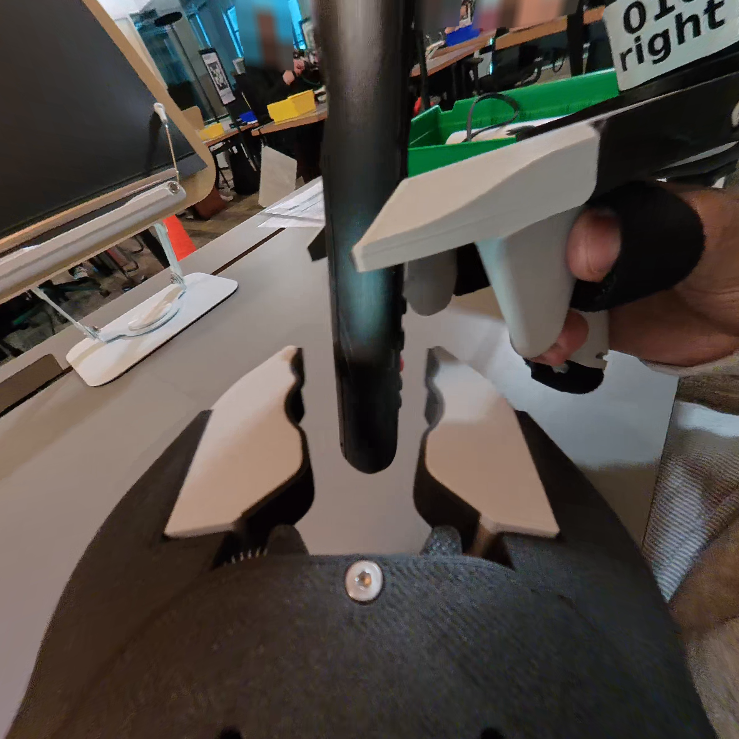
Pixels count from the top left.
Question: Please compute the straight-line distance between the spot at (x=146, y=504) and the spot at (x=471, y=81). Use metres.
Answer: 4.748 metres

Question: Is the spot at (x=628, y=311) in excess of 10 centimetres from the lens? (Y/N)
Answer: Y

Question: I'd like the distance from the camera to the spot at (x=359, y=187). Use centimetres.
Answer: 7.6 centimetres

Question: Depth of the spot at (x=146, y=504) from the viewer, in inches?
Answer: 2.6 inches

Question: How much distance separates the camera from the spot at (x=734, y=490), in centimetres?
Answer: 15.4 centimetres

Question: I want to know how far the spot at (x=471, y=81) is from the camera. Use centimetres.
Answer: 339.5 centimetres

